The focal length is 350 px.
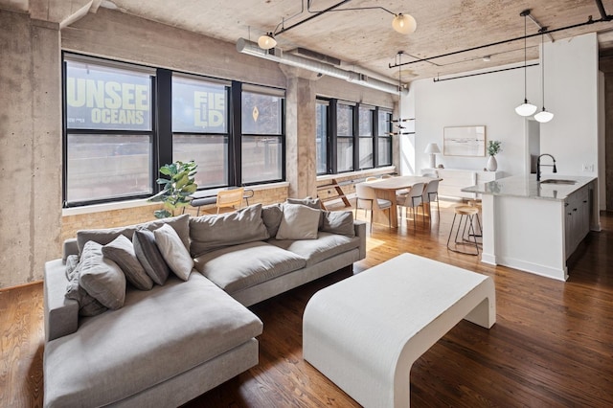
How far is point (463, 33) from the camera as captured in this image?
582 cm

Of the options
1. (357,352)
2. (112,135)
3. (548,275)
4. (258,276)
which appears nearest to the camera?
(357,352)

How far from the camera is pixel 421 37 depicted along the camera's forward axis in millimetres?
6023

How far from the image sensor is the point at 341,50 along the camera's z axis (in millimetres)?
6641

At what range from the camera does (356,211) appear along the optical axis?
7660 millimetres

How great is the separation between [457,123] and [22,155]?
29.9 ft

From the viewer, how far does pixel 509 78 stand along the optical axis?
824 cm

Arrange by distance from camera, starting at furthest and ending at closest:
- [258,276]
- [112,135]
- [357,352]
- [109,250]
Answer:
[112,135] > [258,276] > [109,250] > [357,352]

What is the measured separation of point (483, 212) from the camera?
4.30 m

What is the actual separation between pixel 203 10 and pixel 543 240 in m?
5.12

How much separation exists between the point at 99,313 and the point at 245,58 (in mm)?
5354

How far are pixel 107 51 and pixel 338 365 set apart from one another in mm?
4912

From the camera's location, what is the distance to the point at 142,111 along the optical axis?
520cm

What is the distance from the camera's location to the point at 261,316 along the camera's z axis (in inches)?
120

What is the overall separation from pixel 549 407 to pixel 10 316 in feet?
13.8

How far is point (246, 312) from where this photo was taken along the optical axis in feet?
7.31

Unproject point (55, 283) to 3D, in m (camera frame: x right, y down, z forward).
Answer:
(-1.77, 0.56, 2.43)

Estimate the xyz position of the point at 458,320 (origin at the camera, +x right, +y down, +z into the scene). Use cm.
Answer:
(100, 76, 227)

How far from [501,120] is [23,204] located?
30.9 ft

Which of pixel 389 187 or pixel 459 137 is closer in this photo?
pixel 389 187

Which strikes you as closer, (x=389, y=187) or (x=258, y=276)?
(x=258, y=276)

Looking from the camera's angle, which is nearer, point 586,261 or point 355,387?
point 355,387

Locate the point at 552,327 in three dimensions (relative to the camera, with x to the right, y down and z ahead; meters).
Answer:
(1.97, 0.99, 2.77)
